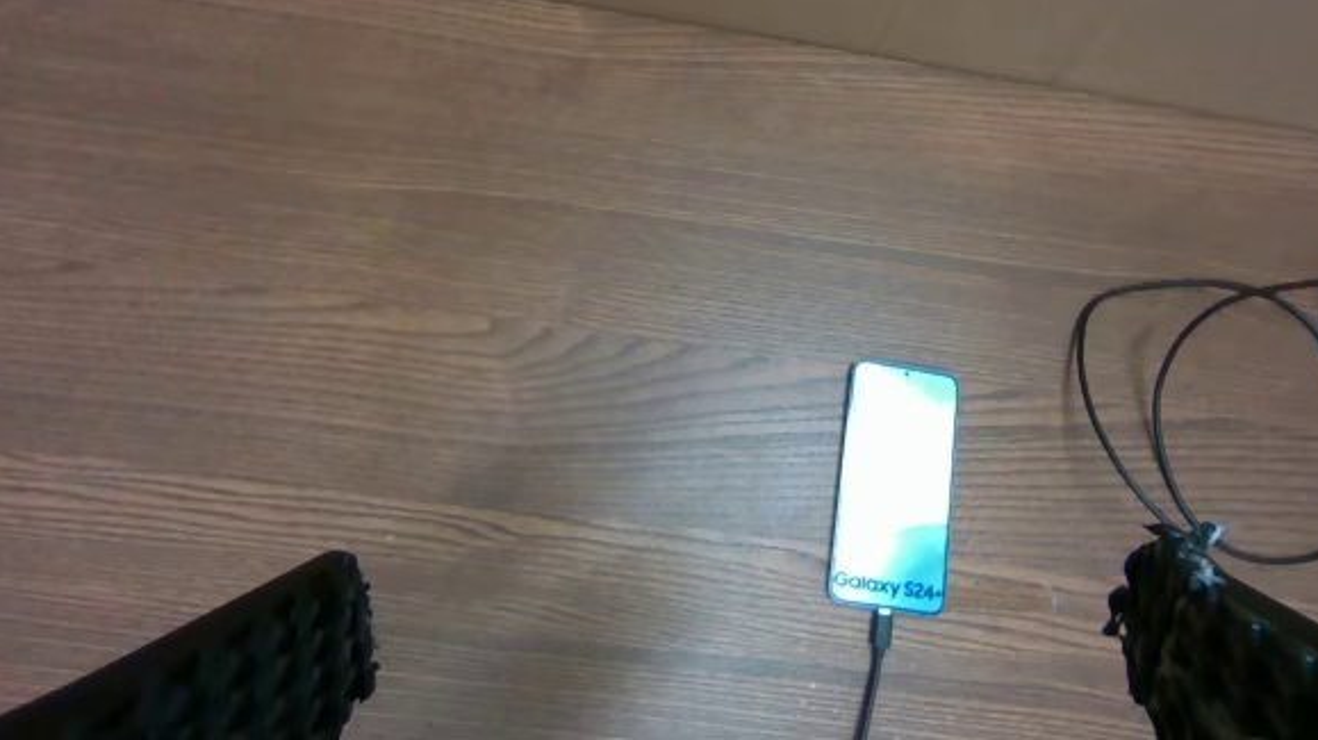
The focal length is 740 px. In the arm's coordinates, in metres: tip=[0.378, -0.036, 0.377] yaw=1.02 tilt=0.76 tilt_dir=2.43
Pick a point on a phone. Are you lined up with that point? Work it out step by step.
Phone: at (898, 451)
Where the gripper would land, going straight down: (630, 561)
Offset right in the picture ~ 0.173 m
Offset up in the picture ~ 0.072 m
Picture right, in the arm's axes = (cos(yaw), sin(yaw)) = (cos(1.02), sin(1.02)) = (0.523, 0.852)
Picture up, in the arm's axes = (-sin(yaw), cos(yaw)) = (-0.852, 0.523)
Move = offset right * picture right + offset up * picture up = 0.173 * (0.523, 0.852) + 0.072 * (-0.852, 0.523) = (0.029, 0.185) m
New position = tip + move = (0.378, -0.036) + (0.029, 0.185) = (0.407, 0.149) m
Length of the move = sqrt(0.029**2 + 0.185**2) = 0.187 m
Lined up (within 0.02 m)? 0.187 >= 0.02, so no
